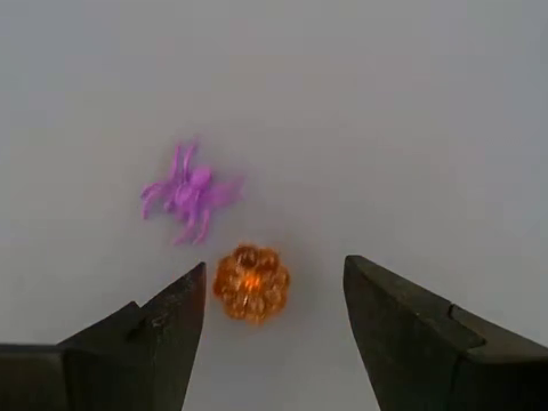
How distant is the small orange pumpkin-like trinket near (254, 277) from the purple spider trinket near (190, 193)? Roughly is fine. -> Around 3 cm, point to point.
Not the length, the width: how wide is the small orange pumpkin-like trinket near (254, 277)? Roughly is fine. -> The small orange pumpkin-like trinket near (254, 277): about 2 cm.
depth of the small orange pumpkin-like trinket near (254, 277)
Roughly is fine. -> 11 cm or so.
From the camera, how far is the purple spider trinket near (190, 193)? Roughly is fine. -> The camera is 12 cm from the purple spider trinket near (190, 193).
